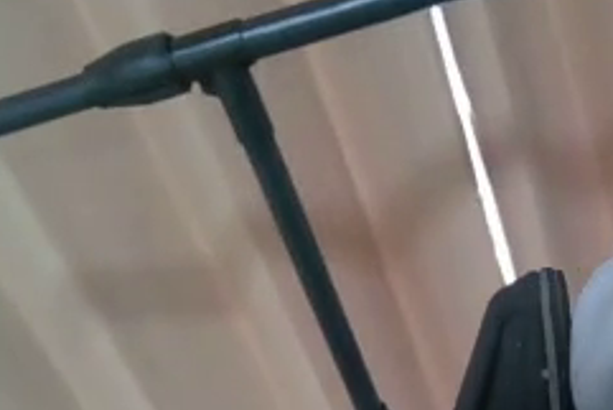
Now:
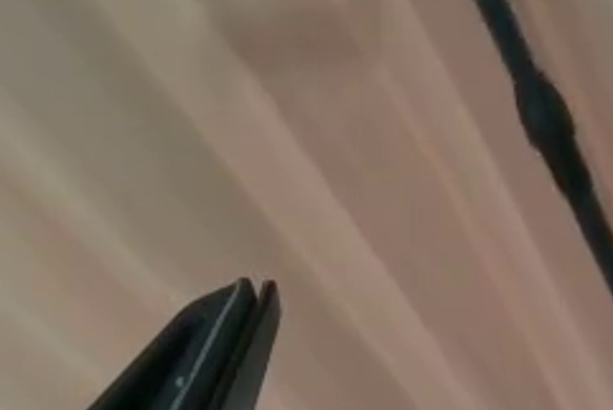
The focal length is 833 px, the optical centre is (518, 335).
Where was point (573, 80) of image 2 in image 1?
[428, 359]
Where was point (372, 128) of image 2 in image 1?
[224, 381]
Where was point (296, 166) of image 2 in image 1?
[139, 408]
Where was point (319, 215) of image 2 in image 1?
out of view
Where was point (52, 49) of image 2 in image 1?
out of view
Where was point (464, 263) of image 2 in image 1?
out of view
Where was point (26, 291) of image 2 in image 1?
out of view
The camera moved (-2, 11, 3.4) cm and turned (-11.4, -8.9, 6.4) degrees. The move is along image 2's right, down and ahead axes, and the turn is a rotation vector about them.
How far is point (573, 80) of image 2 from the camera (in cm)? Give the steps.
Same point in image 1: (428, 359)
Lens distortion: small
Corrected for the turn = (428, 359) rotated by (11.4, 8.9, -6.4) degrees = (551, 195)
Shift in y = 195 − 80 = 115 px
Pixels from centre = 195 − 335 = -140 px
Depth = (focal length × move down − pixels from centre × move ahead) ÷ shift = (833 × 11 − (-140) × 3.4) ÷ 115 = (9163 − (-476)) ÷ 115 = 9639 ÷ 115 = 83.8 cm
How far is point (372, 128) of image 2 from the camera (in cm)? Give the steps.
Same point in image 1: (224, 381)
Lens distortion: small
Corrected for the turn = (224, 381) rotated by (11.4, 8.9, -6.4) degrees = (360, 240)
Shift in y = 240 − 128 = 112 px
Pixels from centre = 240 − 335 = -95 px
Depth = (focal length × move down − pixels from centre × move ahead) ÷ shift = (833 × 11 − (-95) × 3.4) ÷ 112 = (9163 − (-323)) ÷ 112 = 9486 ÷ 112 = 84.7 cm
